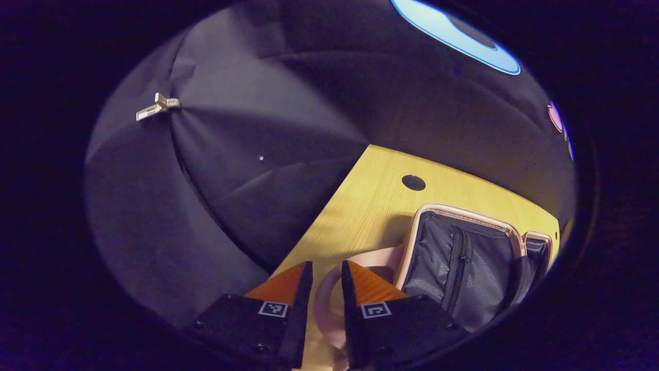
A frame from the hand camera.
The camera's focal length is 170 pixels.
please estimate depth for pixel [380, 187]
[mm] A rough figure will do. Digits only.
243
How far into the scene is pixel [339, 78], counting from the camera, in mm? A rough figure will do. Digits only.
290
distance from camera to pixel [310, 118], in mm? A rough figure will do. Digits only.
366
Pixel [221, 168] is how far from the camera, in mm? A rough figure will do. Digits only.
321
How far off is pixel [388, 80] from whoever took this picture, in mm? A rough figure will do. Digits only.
255
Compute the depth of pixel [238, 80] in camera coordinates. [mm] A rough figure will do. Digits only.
240
